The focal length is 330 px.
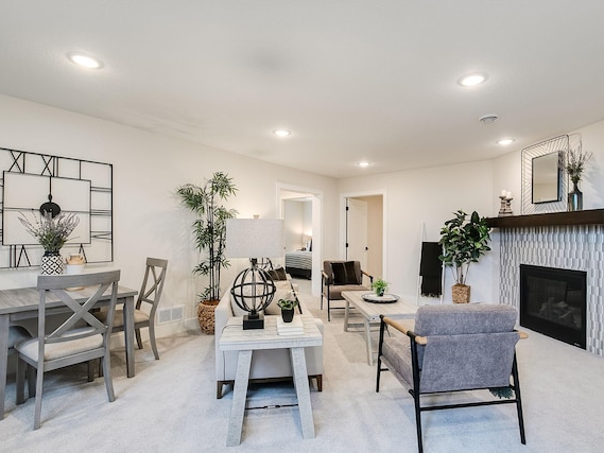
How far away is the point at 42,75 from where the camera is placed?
101 inches

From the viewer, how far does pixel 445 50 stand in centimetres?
205

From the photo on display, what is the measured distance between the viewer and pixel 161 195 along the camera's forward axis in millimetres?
4000

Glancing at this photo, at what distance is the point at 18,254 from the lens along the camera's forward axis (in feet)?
9.79

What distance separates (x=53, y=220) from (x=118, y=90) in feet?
4.47

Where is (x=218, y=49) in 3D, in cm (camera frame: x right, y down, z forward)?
(-53, -113, 213)

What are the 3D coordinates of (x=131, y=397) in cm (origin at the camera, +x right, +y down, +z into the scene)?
(-127, 128, 253)

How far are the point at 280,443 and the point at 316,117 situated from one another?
8.95ft

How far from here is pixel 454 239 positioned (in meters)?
4.77

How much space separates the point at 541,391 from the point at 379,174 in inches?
172

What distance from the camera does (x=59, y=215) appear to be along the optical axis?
10.5 feet

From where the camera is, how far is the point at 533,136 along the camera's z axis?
379 centimetres

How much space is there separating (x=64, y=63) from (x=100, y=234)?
1.71 meters

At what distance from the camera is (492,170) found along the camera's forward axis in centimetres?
499

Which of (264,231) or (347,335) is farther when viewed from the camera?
(347,335)

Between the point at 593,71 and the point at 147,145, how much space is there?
4172 mm

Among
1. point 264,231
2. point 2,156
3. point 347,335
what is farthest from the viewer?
point 347,335

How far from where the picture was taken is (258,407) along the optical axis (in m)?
2.32

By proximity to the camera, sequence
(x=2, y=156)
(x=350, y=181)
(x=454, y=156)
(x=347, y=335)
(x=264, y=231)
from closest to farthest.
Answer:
(x=264, y=231), (x=2, y=156), (x=347, y=335), (x=454, y=156), (x=350, y=181)

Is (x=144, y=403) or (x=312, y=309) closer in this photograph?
(x=144, y=403)

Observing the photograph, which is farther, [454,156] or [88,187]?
[454,156]

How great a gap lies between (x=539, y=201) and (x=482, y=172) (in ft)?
3.89

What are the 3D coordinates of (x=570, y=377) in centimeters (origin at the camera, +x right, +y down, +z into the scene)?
(235, 132, 279)
